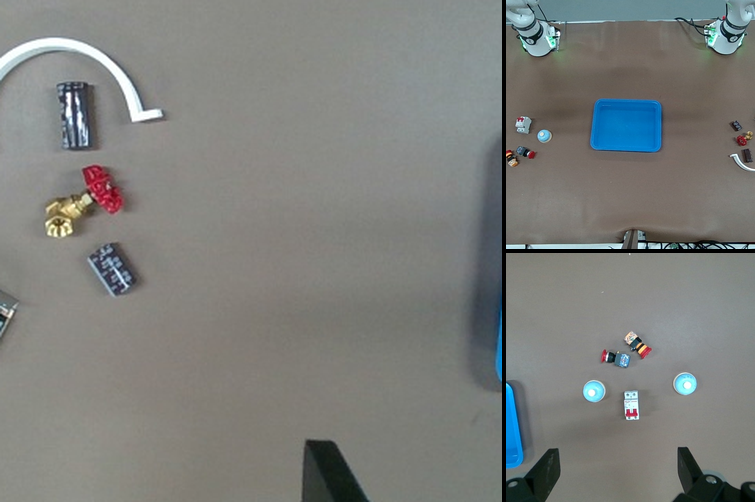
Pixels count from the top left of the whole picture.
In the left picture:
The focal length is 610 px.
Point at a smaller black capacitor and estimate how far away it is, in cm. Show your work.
Location: (111, 272)
Edge pixels: (99, 247), (128, 290)
Size in pixels = sqrt((128 - 99)^2 + (290 - 247)^2) = 52 px
True size ≈ 5.0 cm
Distance from the camera = focal length * true size / size in pixels = 610 * 5.0 / 52 = 58.7 cm
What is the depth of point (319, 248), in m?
0.604
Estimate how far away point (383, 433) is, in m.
0.630
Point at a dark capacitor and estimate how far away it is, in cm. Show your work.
Location: (74, 114)
Edge pixels: (73, 81), (78, 151)
Size in pixels = sqrt((78 - 73)^2 + (151 - 81)^2) = 70 px
True size ≈ 6.4 cm
Distance from the camera = focal length * true size / size in pixels = 610 * 6.4 / 70 = 55.8 cm
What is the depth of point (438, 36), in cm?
56.8
